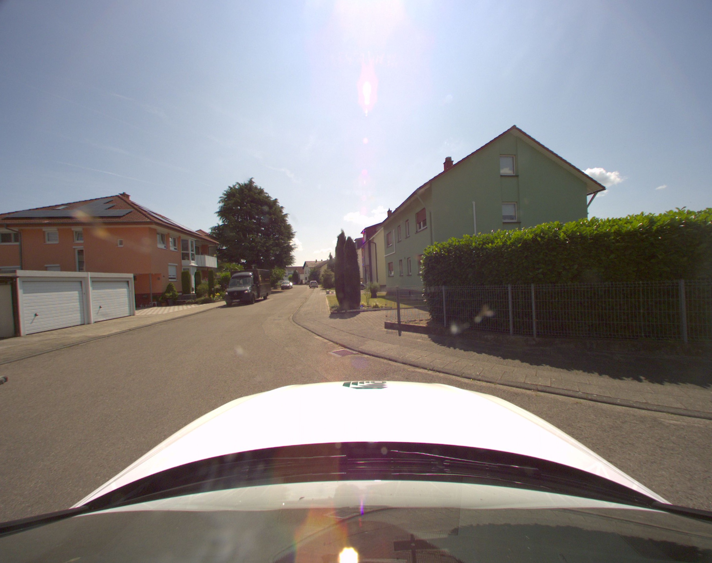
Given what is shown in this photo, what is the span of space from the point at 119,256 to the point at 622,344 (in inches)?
1170

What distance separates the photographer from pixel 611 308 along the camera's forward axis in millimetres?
5101

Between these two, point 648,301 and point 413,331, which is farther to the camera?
point 413,331

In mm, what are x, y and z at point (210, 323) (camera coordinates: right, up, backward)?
(-6361, -1814, -11244)

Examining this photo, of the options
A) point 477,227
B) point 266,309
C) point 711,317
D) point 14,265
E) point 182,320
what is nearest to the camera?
point 711,317

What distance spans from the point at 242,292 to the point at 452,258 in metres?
17.6

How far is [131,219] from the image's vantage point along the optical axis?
21.4 m

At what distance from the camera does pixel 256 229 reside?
140 feet

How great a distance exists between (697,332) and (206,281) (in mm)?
31294

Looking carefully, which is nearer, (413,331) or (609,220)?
(609,220)

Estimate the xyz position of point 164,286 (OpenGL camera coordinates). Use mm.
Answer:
(-17426, -523, -23667)

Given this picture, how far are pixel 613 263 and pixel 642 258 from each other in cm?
46

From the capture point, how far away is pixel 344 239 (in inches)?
518

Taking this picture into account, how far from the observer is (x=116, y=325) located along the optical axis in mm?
12562

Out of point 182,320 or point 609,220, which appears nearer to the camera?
point 609,220

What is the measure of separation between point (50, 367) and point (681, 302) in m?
12.6

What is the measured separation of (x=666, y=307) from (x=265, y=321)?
11641 mm

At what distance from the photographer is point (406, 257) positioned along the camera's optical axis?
19.9 m

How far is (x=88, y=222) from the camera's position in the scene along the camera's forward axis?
20.8 meters

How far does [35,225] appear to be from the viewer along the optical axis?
19944 millimetres

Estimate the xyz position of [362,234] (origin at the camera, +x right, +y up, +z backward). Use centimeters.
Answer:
(25, 728, -4301)

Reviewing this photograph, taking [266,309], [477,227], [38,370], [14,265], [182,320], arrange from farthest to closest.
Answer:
[14,265] → [266,309] → [477,227] → [182,320] → [38,370]

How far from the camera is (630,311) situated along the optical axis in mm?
4976
